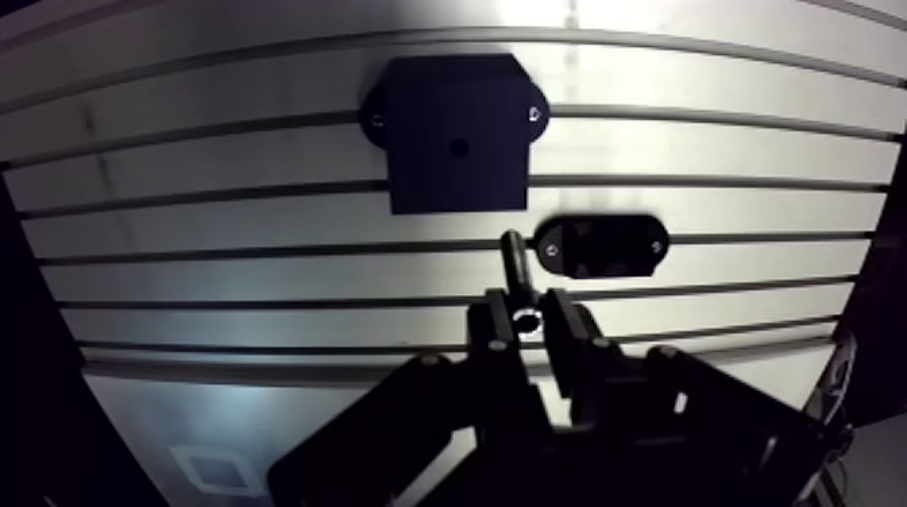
[request] What's the actual width across the low black holder at 455,111 (mm)? Roughly is fine.
[reply] approximately 111 millimetres
